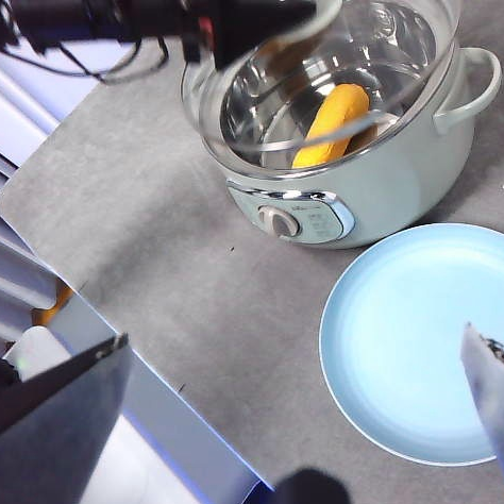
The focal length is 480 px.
By how much should the gripper move forward to bring its tips level with the plate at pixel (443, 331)? Roughly is fine.

Roughly 24 cm.

Estimate the gripper-frame move that brings the fingertips to the raised lid. Roughly is fine.

Right by 10 cm, up by 9 cm, forward by 39 cm.

which way to nudge the arm for the steamer, left or right

Right.

I'm aiming for the plate: left or right from here?

Right.

Looking at this frame, how far are the fingertips from the yellow-orange corn? Roughly is fine.

Roughly 35 cm.

